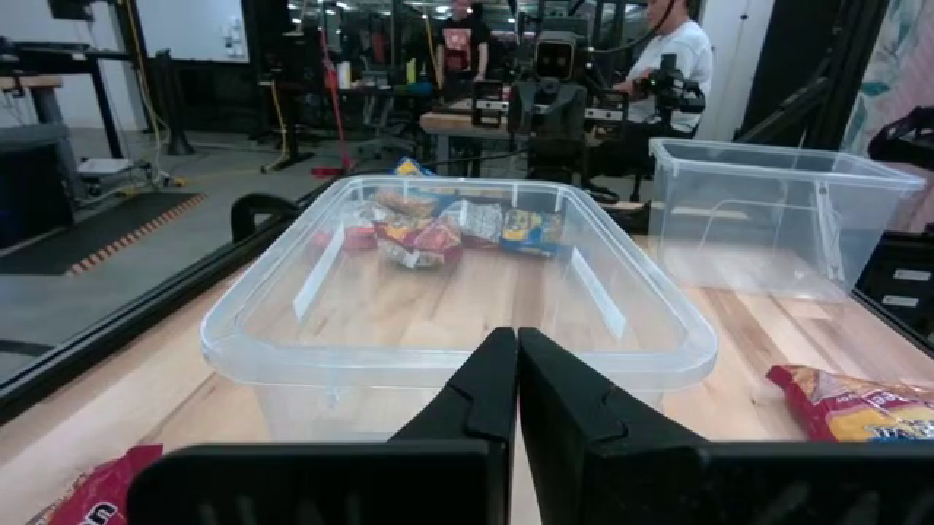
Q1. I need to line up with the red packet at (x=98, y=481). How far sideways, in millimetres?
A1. left by 224

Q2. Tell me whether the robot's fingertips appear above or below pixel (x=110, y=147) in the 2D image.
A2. below

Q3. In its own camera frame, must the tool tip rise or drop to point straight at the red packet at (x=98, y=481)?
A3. down

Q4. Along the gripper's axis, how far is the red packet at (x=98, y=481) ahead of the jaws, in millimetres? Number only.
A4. 113

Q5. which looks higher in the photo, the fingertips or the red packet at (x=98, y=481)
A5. the fingertips

